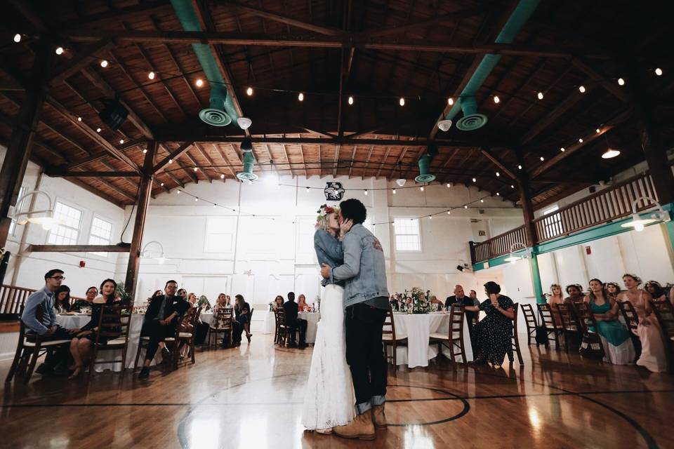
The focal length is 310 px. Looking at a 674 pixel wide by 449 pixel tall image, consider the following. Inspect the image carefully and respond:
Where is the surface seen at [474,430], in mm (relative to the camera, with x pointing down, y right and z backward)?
(1347, 902, -2039)

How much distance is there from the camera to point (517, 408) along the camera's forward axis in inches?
99.0

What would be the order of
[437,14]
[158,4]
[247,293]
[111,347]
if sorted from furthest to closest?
[247,293] > [437,14] > [158,4] > [111,347]

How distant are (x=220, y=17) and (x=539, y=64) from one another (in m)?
7.50

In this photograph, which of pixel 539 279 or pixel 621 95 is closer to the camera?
pixel 621 95

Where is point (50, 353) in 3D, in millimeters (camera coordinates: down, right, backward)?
(1806, -4020, -4371)

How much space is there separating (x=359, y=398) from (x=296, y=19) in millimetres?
6085

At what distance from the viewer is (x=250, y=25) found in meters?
7.49

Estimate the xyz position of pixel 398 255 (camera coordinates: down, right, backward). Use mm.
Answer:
(1353, 2721, -13812)

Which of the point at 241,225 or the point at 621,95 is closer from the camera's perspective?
the point at 621,95

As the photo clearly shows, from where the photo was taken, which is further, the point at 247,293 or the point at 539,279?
the point at 247,293

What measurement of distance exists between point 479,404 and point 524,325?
9964 mm

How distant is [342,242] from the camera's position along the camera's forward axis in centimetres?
212

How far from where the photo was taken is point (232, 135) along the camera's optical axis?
33.2 feet

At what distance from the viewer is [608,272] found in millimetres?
8688

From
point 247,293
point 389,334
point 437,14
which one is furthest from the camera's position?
point 247,293

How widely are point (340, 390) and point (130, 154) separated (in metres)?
11.8

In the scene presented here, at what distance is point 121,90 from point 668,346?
37.9ft

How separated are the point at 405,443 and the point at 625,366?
4.54m

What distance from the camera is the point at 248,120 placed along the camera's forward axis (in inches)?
268

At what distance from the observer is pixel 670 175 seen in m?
5.93

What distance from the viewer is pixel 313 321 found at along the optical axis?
795 cm

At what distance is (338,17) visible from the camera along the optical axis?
8.59 meters
